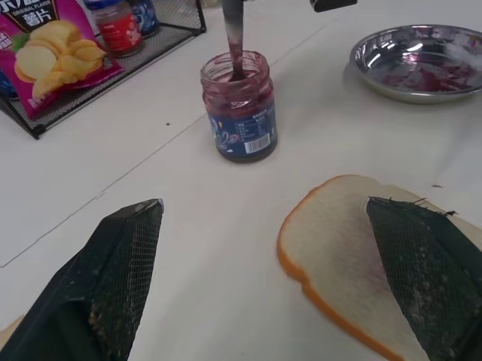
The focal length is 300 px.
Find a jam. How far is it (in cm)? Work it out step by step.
Pixel: (239, 105)
Endpoints: (206, 110), (273, 103)
Size in the image = √((273 − 206)² + (110 − 103)²) = 67 px
True size ≈ 5.3 cm
Distance = focal length × true size ÷ size in the image = 300 × 5.3 ÷ 67 = 23.7 cm
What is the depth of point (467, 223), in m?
0.193
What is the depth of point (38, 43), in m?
0.336
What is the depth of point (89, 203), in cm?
27.0
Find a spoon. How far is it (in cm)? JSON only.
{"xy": [234, 41], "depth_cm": 20.8}
